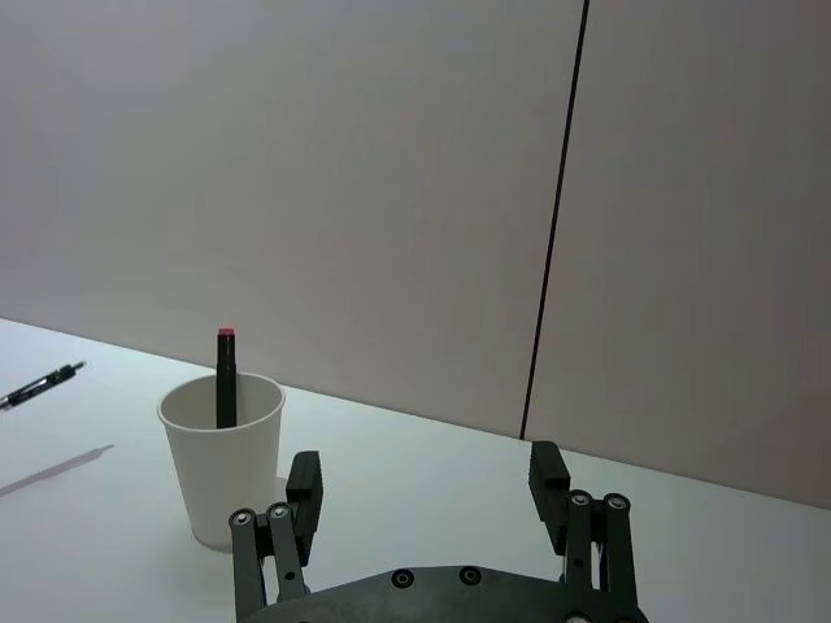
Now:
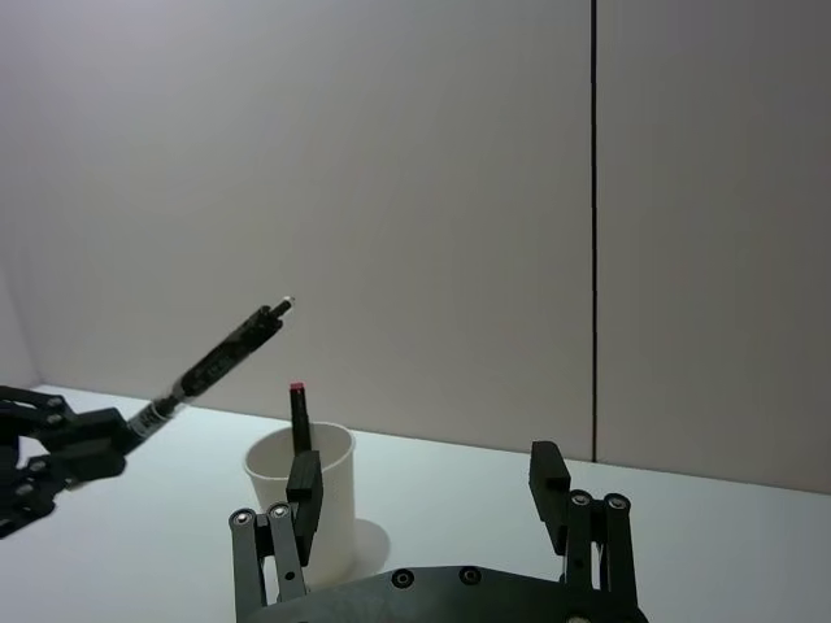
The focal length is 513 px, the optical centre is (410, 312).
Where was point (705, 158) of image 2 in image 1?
[680, 149]
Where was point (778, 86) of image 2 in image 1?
[762, 86]
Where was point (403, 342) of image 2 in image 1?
[345, 298]
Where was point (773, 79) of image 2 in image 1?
[758, 78]
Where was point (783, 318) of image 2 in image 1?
[724, 319]
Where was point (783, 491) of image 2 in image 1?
[694, 481]
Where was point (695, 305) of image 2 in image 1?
[645, 296]
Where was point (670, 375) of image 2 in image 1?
[610, 362]
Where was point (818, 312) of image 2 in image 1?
[757, 317]
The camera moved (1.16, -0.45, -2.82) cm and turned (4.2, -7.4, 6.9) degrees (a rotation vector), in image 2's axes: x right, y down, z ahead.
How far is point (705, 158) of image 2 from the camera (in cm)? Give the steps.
In image 1: (680, 149)
Lens distortion: small
Without the rotation = (680, 149) rotated by (-4.2, 7.4, -6.9) degrees = (742, 142)
Shift in x = 742 - 705 = 37 px
Pixels from centre = 742 - 410 = 332 px
Depth = (focal length × move right - pixels from centre × move ahead) / shift = (513 × 1.16 - 332 × (-2.82)) / 37 = (595.08 - (-936.24)) / 37 = 1531.32 / 37 = 41.4 cm
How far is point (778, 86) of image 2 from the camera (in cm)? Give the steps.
In image 1: (762, 86)
Lens distortion: small
Without the rotation = (762, 86) rotated by (-4.2, 7.4, -6.9) degrees = (824, 63)
Shift in x = 824 - 778 = 46 px
Pixels from centre = 824 - 410 = 414 px
Depth = (focal length × move right - pixels from centre × move ahead) / shift = (513 × 1.16 - 414 × (-2.82)) / 46 = (595.08 - (-1167.48)) / 46 = 1762.56 / 46 = 38.3 cm
